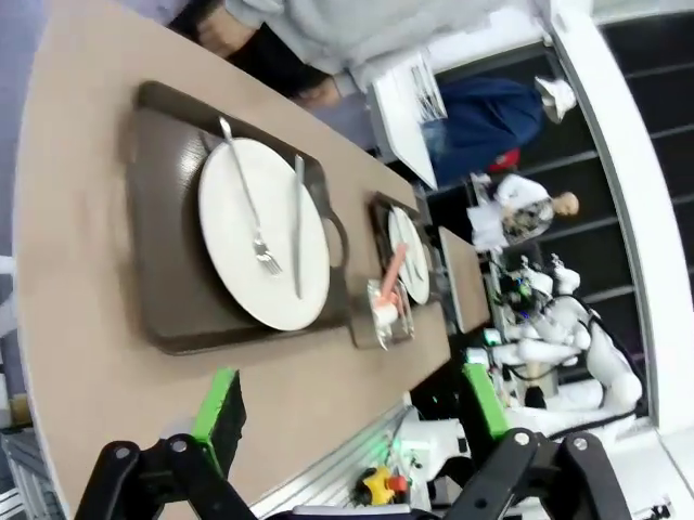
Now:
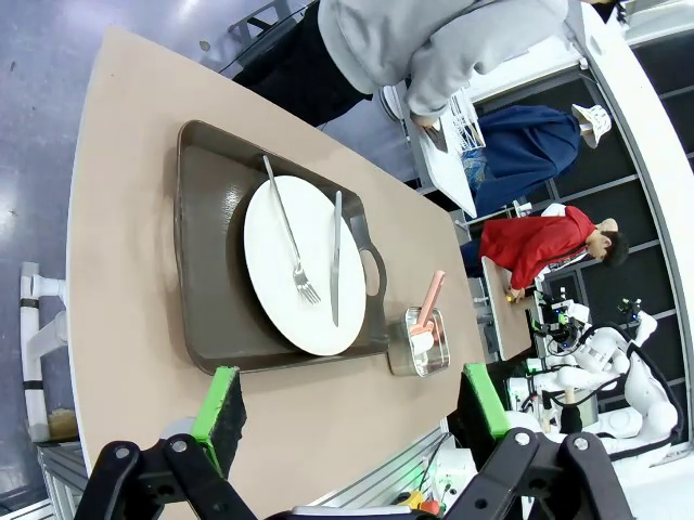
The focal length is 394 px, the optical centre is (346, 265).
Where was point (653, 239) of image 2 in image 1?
[612, 217]
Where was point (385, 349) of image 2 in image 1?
[348, 321]
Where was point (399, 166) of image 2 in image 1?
[359, 133]
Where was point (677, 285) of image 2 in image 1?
[636, 264]
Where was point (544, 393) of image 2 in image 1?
[504, 366]
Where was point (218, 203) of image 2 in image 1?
[173, 168]
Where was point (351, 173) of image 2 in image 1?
[311, 139]
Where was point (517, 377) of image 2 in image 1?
[475, 348]
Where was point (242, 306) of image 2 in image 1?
[200, 279]
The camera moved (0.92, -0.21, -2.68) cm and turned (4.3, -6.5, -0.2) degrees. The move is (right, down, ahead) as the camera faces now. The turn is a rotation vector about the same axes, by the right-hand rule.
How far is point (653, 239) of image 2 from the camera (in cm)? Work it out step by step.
In image 1: (612, 217)
Lens distortion: too large to triangulate
Depth by eye ≈ 384.0 cm
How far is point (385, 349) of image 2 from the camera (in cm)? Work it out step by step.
In image 1: (348, 321)
Lens distortion: small
Without the rotation = (348, 321) rotated by (-4.3, 6.5, 0.2) degrees = (393, 352)
Disparity in x = 393 - 385 = 8 px, too small to triangulate
Depth by eye ≈ 64.1 cm
